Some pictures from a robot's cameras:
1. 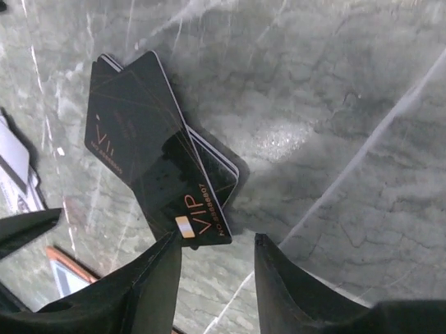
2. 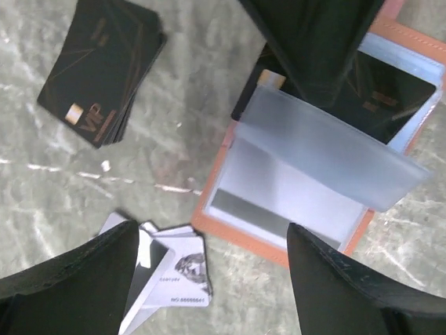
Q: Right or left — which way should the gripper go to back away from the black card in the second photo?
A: Right
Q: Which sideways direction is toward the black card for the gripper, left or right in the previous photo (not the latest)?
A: Left
